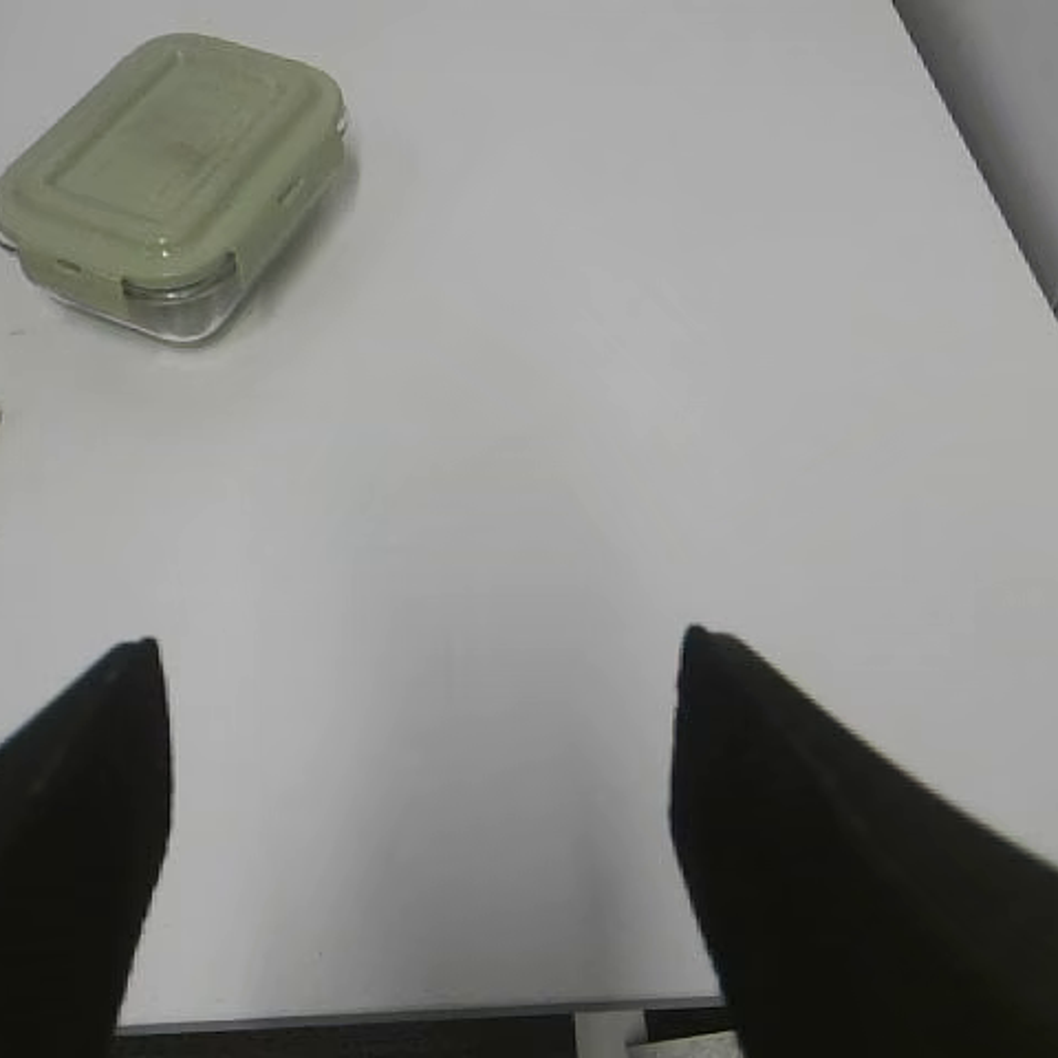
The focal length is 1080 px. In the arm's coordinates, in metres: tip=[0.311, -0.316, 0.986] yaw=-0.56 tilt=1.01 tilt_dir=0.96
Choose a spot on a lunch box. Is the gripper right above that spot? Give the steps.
Lunch box: pixel (168, 181)
Spot straight below the gripper: (339, 1010)
Gap right in the image ≈ -0.076 m
Gap up in the image ≈ 0.285 m
Image right, in the arm's axes = (cos(yaw), sin(yaw)) = (cos(-0.56), sin(-0.56)) = (0.847, -0.531)
Image up, in the arm's axes = (-sin(yaw), cos(yaw)) = (0.531, 0.847)
Move = gap right × image right + gap up × image up = -0.076 × (0.847, -0.531) + 0.285 × (0.531, 0.847) = (0.087, 0.282) m
New position = tip + move = (0.311, -0.316) + (0.087, 0.282) = (0.398, -0.034) m
Length of the move = √(0.087² + 0.282²) = 0.295 m
Lined up (within 0.02 m)? 0.295 ≥ 0.02, so no
